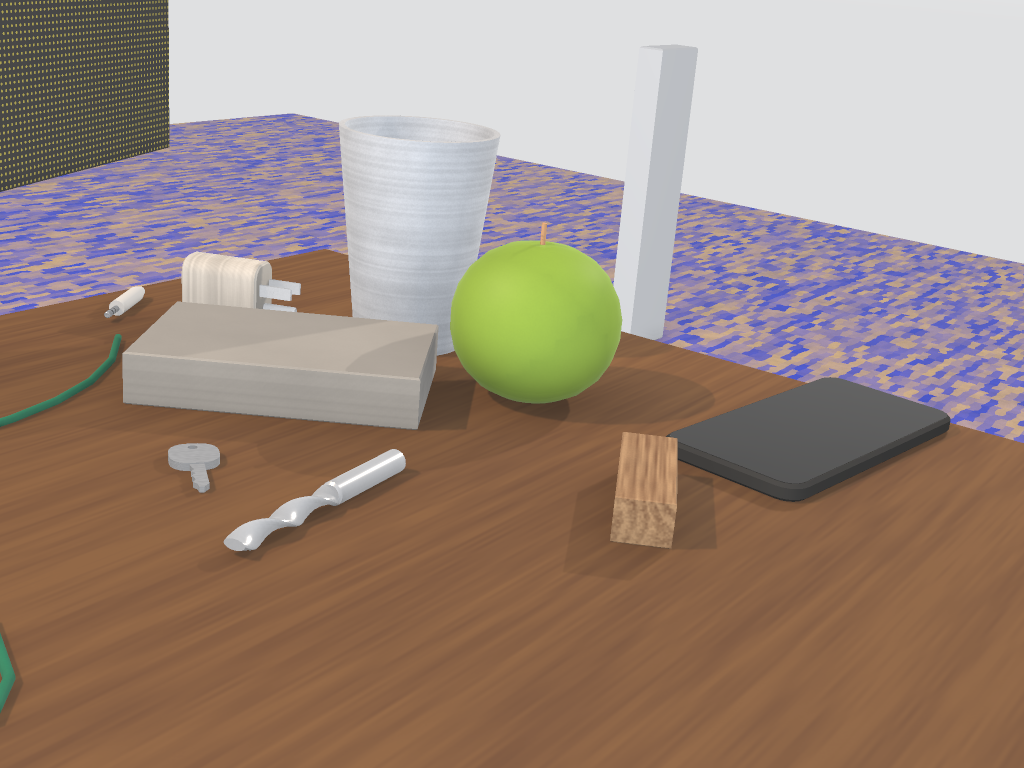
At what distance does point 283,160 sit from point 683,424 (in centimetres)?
511.0

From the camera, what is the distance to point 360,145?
2.138ft

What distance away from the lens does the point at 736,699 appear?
15.90 inches

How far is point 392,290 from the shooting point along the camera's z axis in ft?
2.214

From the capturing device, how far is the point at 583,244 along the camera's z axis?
14.817 ft

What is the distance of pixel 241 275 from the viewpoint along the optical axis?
2.278 ft

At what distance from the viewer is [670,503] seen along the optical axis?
0.493 m

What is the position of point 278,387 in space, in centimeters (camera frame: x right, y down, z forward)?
(-10.5, 0.2, 58.8)

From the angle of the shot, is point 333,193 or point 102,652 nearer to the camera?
point 102,652

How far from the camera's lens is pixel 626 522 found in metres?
0.497

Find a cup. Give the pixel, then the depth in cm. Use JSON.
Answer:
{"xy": [413, 213], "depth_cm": 65.6}

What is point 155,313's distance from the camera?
72.5 cm

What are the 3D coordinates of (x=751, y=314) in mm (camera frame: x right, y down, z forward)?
(701, -203, 3841)

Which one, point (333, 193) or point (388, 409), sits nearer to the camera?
point (388, 409)

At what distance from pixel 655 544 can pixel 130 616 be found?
19.4cm

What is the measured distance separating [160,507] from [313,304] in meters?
0.285

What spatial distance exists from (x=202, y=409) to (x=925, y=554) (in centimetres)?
31.7

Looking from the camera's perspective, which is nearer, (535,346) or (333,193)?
(535,346)
